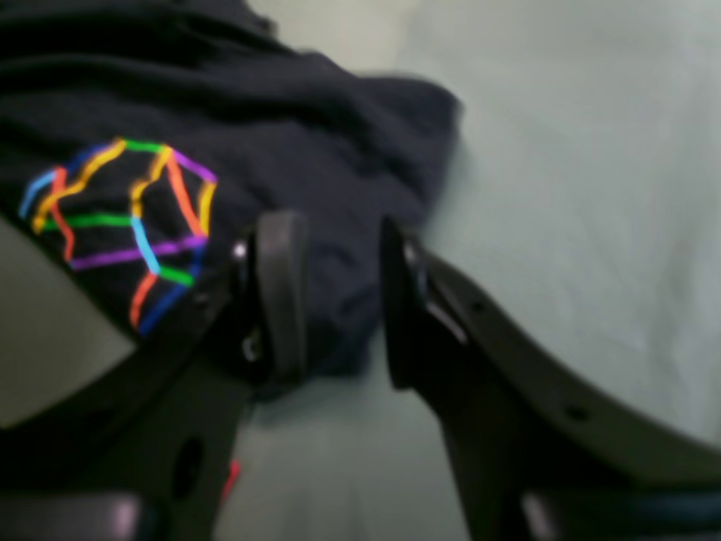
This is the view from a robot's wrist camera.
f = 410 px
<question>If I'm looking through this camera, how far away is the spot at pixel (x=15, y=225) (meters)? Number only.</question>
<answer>0.255</answer>
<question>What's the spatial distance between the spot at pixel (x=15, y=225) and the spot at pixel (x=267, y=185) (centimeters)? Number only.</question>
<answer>17.4</answer>
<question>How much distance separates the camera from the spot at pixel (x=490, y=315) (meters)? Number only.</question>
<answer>0.078</answer>
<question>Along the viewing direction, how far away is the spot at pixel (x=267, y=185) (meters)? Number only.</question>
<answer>0.232</answer>
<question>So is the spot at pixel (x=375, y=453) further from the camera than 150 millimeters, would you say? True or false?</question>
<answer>True</answer>
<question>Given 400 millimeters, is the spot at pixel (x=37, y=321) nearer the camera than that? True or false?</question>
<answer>True</answer>
